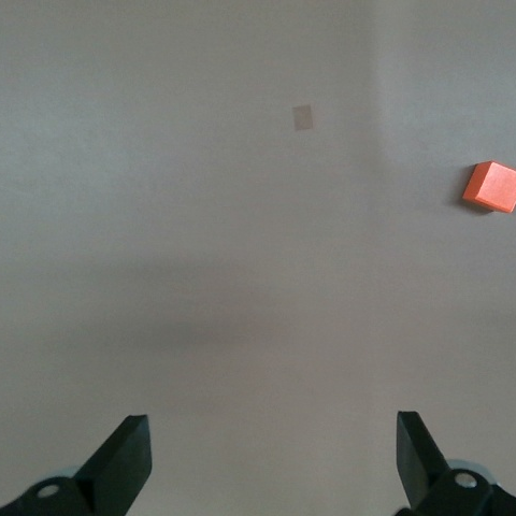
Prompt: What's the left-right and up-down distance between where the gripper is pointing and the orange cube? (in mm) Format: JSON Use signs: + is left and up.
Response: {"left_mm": -241, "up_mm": 124}

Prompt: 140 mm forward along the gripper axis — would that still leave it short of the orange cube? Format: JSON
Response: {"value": true}

